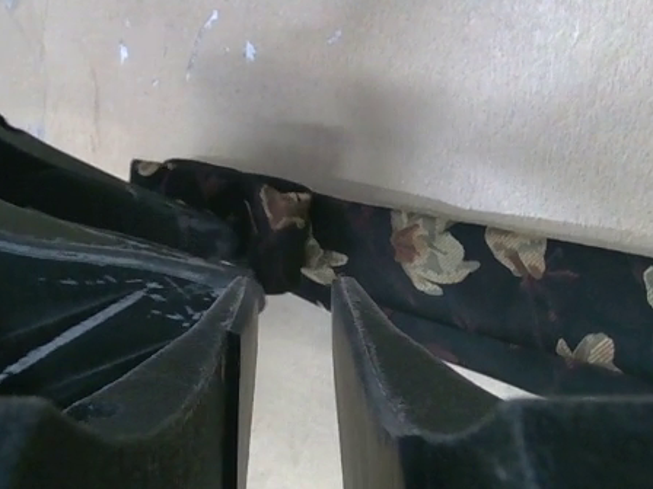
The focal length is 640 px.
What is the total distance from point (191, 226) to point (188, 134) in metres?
0.068

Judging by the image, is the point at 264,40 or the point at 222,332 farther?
the point at 264,40

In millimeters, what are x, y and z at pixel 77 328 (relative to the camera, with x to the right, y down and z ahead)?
(-63, 21, 158)

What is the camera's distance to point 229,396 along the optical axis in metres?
0.103

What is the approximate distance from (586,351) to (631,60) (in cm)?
7.6

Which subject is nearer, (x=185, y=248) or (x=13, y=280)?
(x=13, y=280)

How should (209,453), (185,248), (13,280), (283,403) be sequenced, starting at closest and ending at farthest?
(209,453) → (13,280) → (185,248) → (283,403)

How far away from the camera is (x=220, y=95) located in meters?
0.240

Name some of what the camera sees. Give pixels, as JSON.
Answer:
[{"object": "tie", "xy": [602, 290]}]

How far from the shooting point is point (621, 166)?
6.61 inches

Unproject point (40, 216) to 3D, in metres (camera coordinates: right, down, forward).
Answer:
(-0.070, -0.007, 0.151)

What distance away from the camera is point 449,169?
196 mm

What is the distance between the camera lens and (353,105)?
208mm

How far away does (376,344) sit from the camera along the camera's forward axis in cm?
10.2

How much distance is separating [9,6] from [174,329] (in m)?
0.226

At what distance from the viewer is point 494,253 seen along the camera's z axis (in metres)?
0.183

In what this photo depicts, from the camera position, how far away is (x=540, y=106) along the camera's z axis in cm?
17.6
